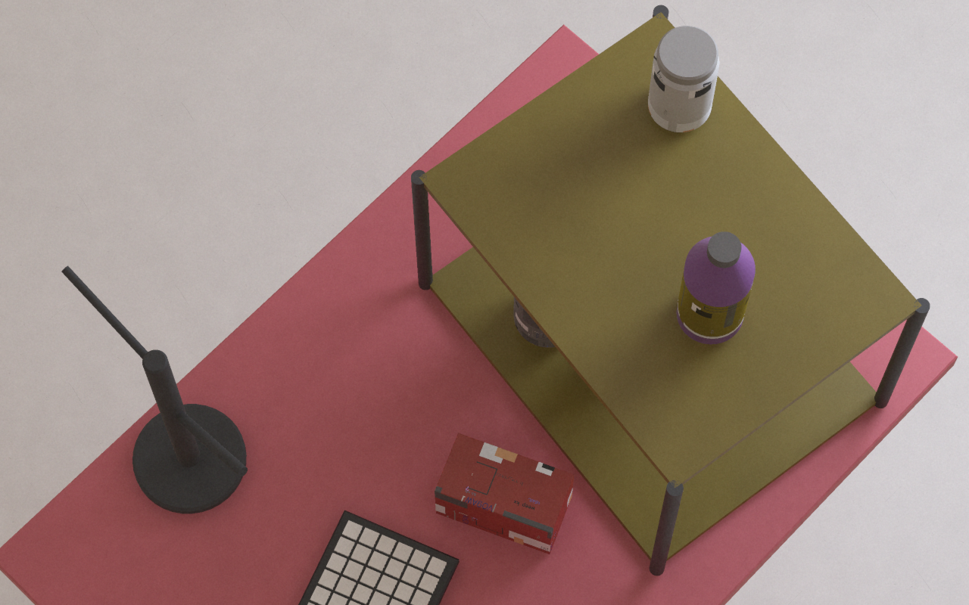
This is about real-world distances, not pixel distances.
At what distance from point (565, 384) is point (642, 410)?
0.30m

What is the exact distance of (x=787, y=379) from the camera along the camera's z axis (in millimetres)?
2340

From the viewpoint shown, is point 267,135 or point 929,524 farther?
point 267,135

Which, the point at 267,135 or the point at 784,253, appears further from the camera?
the point at 267,135

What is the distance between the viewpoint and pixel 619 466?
101.69 inches

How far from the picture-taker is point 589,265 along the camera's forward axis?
2.38 meters

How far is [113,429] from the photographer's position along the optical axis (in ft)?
11.84

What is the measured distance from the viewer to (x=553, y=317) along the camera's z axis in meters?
2.36

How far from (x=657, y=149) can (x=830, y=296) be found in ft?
0.73

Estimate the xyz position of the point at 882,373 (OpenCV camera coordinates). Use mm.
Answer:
(422, 75, 2632)

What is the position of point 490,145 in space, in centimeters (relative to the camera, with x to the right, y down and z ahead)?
(0.6, -15.4, 243.2)

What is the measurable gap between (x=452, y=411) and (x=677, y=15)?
140.4 cm

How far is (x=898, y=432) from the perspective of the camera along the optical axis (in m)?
3.60

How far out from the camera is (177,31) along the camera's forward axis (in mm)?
3851

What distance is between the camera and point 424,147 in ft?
12.39

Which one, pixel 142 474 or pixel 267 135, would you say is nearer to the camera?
pixel 142 474

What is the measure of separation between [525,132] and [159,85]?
58.69 inches
